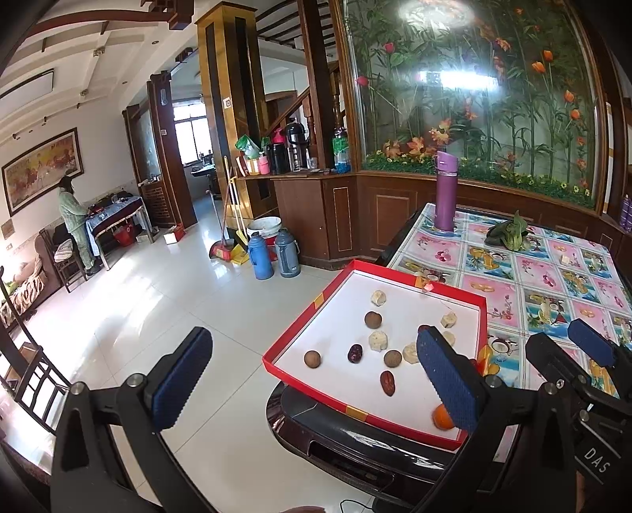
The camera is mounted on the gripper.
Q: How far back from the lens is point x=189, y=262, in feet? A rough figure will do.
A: about 8 feet
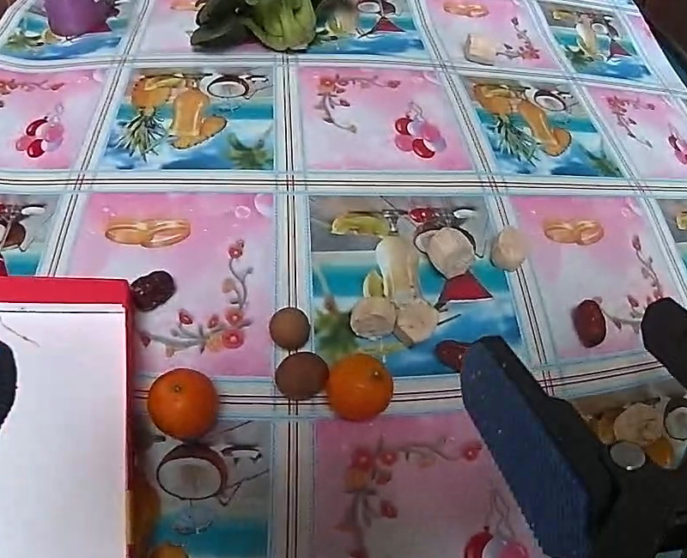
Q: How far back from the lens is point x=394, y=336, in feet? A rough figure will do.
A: about 1 foot
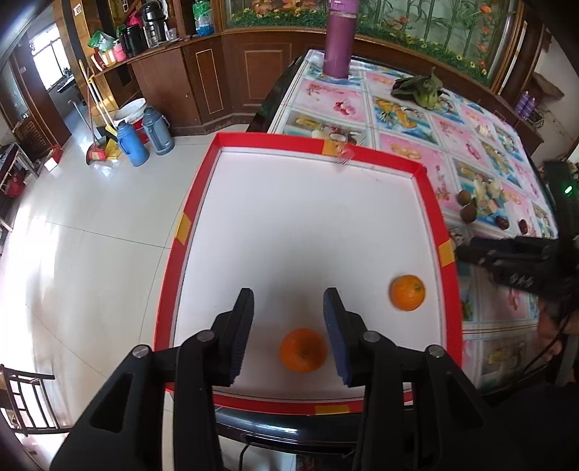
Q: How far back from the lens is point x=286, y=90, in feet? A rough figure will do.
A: about 1 foot
